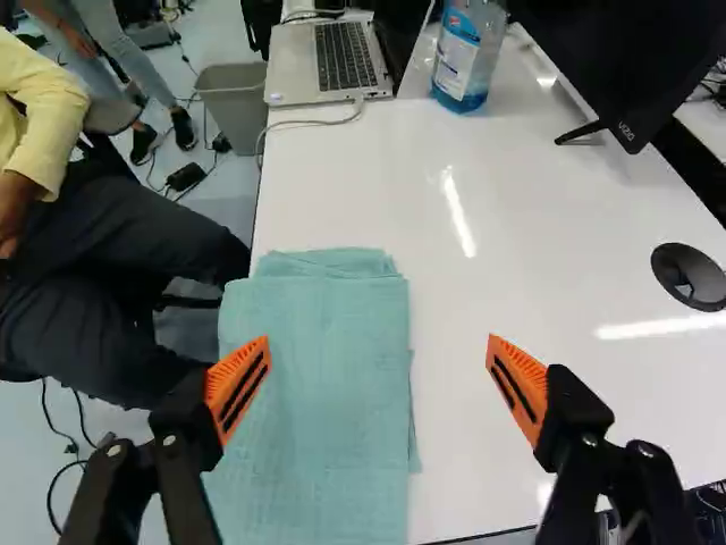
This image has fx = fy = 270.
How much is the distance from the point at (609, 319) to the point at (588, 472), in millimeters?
248 millimeters
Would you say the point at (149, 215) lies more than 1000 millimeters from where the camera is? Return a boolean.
False
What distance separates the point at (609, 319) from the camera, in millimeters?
273 millimeters
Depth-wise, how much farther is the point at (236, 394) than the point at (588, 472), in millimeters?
48 millimeters
